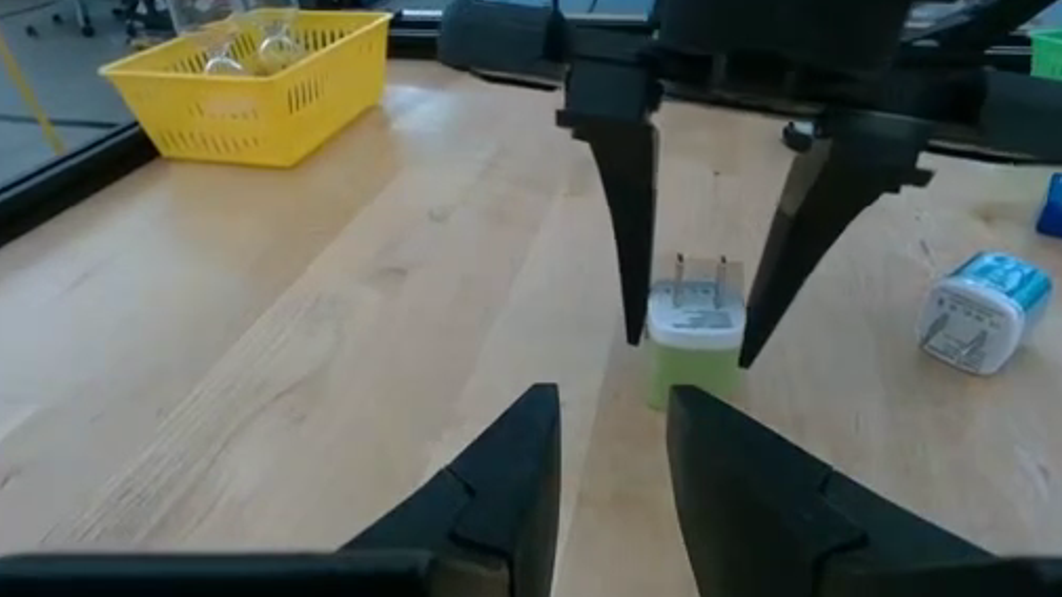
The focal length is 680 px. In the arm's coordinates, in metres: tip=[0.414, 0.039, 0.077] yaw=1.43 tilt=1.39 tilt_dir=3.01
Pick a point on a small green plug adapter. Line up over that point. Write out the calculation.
Small green plug adapter: pixel (695, 337)
Spot straight below the gripper: below the picture
Error right in the picture: about 0.032 m
Error up in the picture: about 0.083 m
Picture right, in the arm's axes = (cos(yaw), sin(yaw)) = (cos(1.43), sin(1.43)) = (0.140, 0.990)
Picture up, in the arm's axes = (-sin(yaw), cos(yaw)) = (-0.990, 0.140)
Move = error right * picture right + error up * picture up = 0.032 * (0.140, 0.990) + 0.083 * (-0.990, 0.140) = (-0.078, 0.043) m
New position = tip + move = (0.414, 0.039) + (-0.078, 0.043) = (0.336, 0.082) m
Length of the move = sqrt((-0.078)^2 + 0.043^2) = 0.089 m
Lined up before the move (within 0.02 m)? 0.089 >= 0.02, so no
